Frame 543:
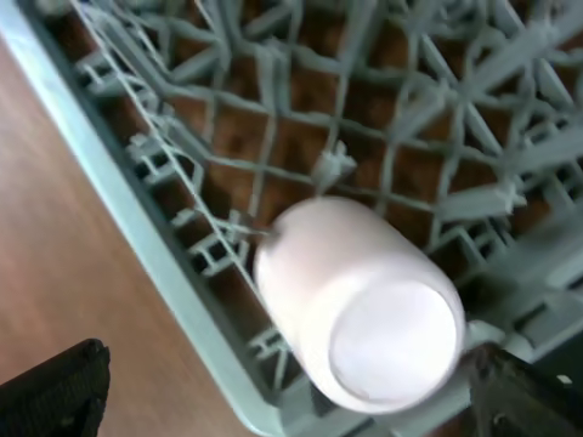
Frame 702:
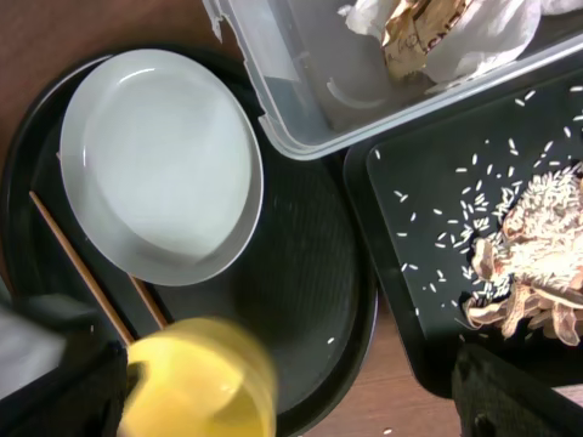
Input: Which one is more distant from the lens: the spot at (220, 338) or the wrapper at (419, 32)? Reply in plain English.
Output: Probably the spot at (220, 338).
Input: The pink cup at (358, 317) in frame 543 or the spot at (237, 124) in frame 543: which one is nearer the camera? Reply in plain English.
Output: The pink cup at (358, 317) in frame 543 is in front.
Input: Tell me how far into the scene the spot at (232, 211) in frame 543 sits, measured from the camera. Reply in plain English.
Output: It's about 25.0 centimeters away.
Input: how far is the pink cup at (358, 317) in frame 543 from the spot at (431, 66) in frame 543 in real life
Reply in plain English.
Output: About 19.4 centimeters.
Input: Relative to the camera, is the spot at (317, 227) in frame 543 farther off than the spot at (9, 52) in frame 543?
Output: no
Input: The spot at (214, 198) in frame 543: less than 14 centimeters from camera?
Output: no
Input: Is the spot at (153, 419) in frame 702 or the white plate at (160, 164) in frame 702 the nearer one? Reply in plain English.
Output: The spot at (153, 419) in frame 702 is closer to the camera.
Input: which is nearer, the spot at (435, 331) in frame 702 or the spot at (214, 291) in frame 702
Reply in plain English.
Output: That's the spot at (435, 331) in frame 702.
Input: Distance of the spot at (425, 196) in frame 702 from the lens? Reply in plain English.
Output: Its depth is about 27.5 centimeters.
